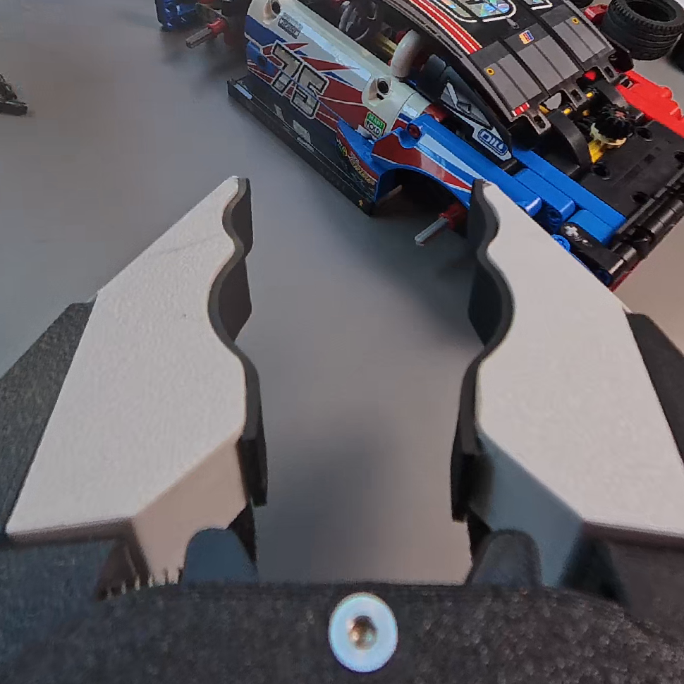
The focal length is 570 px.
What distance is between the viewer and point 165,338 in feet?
0.289

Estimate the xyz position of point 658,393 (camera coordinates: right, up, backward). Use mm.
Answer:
(43, -6, -78)

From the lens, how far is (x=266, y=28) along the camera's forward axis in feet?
0.724

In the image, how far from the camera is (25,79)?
0.246 metres

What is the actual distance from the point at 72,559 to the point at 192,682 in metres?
0.020

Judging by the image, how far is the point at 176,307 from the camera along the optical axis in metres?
0.093

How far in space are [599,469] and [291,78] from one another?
0.203 metres

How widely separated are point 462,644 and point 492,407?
3.0 cm

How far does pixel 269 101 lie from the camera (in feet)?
0.776

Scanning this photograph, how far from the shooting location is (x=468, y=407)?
0.080 metres

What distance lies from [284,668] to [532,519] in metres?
0.034

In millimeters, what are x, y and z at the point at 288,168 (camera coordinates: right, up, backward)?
(-23, 76, -236)

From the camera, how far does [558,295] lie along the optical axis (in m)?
0.093

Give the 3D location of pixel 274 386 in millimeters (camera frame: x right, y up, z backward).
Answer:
(-21, -12, -193)

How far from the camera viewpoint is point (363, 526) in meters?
0.176

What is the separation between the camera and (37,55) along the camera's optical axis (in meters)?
0.254
